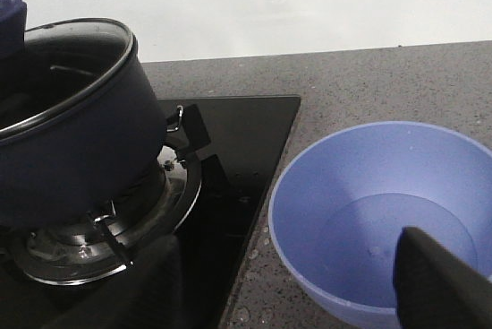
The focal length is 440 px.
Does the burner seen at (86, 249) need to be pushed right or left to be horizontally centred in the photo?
right
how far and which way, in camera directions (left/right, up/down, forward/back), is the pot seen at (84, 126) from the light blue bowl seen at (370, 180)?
20 cm to the left, 4 cm up, 5 cm back
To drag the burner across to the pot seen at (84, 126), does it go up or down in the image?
up
